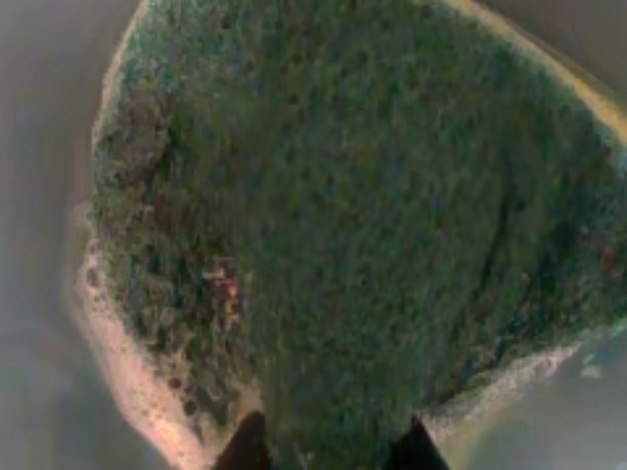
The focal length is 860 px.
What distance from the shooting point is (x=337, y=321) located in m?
0.09

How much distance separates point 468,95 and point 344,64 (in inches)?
0.53

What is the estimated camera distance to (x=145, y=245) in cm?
9.6

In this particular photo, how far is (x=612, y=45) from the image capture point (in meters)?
0.10

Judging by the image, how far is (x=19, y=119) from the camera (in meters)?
0.10

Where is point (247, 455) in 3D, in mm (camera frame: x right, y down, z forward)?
(-6, 20, 82)

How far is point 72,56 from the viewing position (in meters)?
0.10

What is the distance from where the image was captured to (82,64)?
9.7 centimetres

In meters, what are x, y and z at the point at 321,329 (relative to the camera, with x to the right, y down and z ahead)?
(0.001, 0.010, 0.089)

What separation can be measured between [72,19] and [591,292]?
2.58 inches

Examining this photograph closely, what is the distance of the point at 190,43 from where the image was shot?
0.298 ft

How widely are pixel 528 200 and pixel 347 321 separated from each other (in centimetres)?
2.3

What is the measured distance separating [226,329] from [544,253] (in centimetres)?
3.5

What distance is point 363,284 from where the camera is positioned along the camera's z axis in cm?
8.9

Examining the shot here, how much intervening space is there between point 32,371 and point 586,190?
0.07m

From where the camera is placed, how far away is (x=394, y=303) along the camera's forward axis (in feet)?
0.29

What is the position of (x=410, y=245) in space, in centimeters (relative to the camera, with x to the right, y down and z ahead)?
(1.0, 0.1, 8.9)
